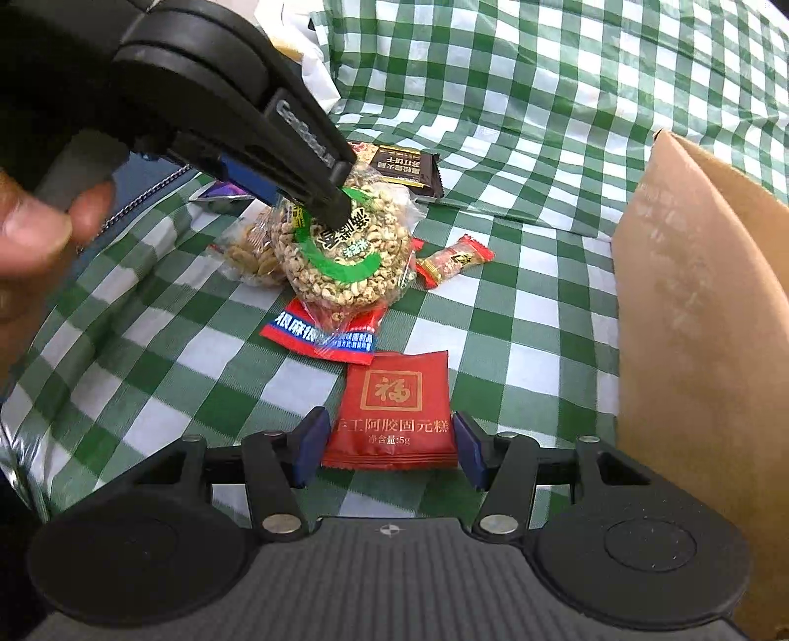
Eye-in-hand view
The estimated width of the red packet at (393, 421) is 4.5 cm.
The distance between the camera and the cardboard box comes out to 13.5 cm.
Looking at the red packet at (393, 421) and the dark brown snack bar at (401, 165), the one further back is the dark brown snack bar.
